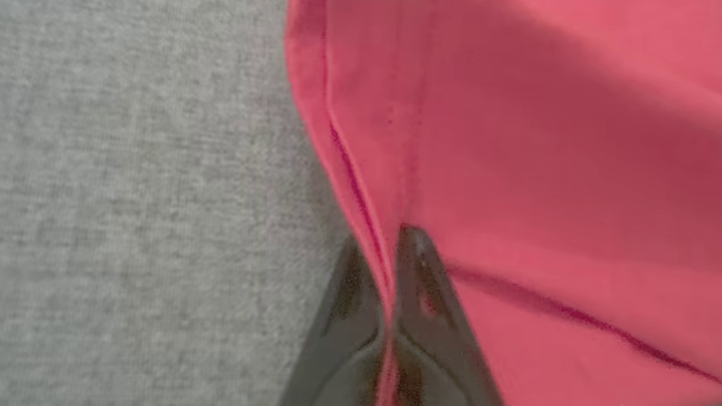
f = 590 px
The camera sees the spot at pixel 503,137 at a depth of 10.6 centimeters.
The camera sees the spot at pixel 461,154 at a depth of 10.7 centimeters.
The camera sees the spot at pixel 19,203 at a depth of 9.1 centimeters.
The camera sees the spot at pixel 320,37 at a depth of 10.8 centimeters.
The camera sees the spot at pixel 470,365 at a depth of 7.3 centimeters.
The camera sees the spot at pixel 645,188 at a depth of 10.9 centimeters.
The z-distance from the camera to the spot at pixel 285,302 is 9.4 centimeters.
The Euclidean distance from the spot at pixel 19,203 to the spot at pixel 645,188 measures 10.8 centimeters.
